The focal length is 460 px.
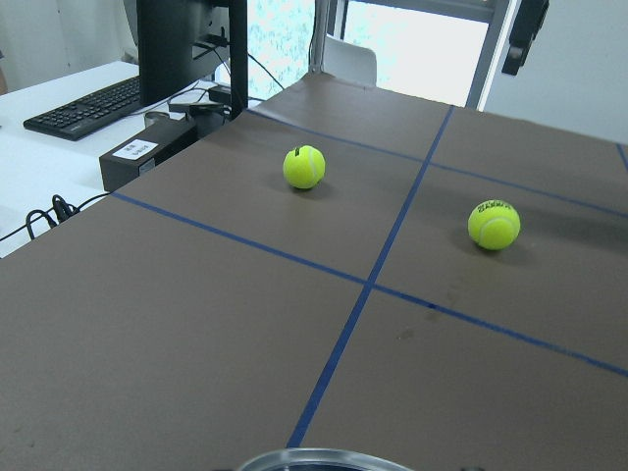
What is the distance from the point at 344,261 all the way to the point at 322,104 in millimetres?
594

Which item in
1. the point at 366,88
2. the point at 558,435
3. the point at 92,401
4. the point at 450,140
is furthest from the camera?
the point at 366,88

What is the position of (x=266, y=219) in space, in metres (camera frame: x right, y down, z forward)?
(-0.069, -0.026, 0.658)

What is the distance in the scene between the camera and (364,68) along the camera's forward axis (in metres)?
1.922

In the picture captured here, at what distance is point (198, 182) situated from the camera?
0.720 metres

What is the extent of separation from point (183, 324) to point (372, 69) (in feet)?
5.531

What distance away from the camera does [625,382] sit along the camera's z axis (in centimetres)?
48.3

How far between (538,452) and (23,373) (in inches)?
18.37

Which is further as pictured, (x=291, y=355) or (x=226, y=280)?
(x=226, y=280)

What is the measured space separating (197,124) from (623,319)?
2.860 feet

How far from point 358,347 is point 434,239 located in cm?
25.2

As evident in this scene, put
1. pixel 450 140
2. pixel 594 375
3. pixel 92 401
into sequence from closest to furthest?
1. pixel 92 401
2. pixel 594 375
3. pixel 450 140

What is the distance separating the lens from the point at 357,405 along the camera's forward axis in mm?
421

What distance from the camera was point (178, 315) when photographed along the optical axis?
48.7 cm

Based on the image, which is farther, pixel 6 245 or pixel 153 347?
pixel 6 245

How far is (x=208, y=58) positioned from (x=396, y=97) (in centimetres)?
48.0

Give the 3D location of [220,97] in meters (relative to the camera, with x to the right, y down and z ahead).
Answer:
(-0.244, -0.364, 1.186)

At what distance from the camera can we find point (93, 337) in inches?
17.76

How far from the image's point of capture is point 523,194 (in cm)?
81.4

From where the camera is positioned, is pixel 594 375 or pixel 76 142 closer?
pixel 594 375

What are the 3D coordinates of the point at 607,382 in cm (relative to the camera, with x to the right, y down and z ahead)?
(31.1, 15.3, 48.0)

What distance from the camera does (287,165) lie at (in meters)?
0.718

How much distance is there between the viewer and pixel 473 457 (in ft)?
1.288
